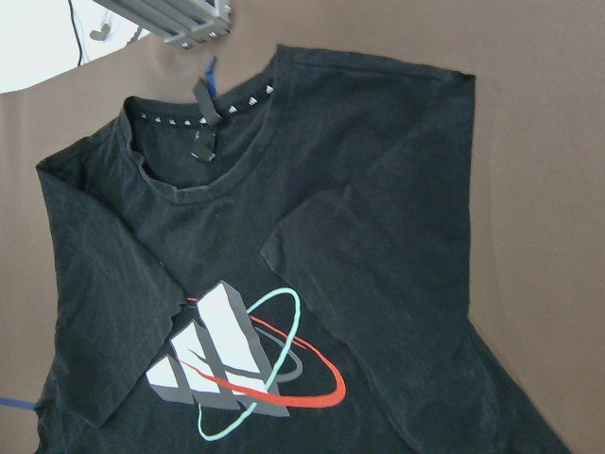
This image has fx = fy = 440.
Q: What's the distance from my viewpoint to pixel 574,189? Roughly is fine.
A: ~28 cm.
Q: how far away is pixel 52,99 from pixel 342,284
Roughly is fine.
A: ~43 cm.
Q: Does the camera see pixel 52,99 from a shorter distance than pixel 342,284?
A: No.
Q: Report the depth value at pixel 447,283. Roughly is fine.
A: ~30 cm.
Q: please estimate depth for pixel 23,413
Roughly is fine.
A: ~54 cm.
